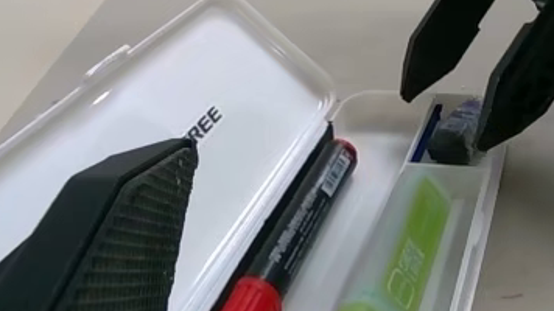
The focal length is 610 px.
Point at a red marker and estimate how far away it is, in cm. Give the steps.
Pixel: (254, 305)
Endpoints: (263, 247), (299, 268)
Apparent span = √((299 − 263)² + (268 − 247)²) = 42 px
Real span ≈ 1.7 cm
Depth = focal length × real span ÷ apparent span = 610 × 1.7 ÷ 42 = 24.7 cm
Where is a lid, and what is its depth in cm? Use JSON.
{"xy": [218, 80], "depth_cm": 30.2}
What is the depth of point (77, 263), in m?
0.062
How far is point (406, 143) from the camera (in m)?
0.334
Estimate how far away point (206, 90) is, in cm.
29.5
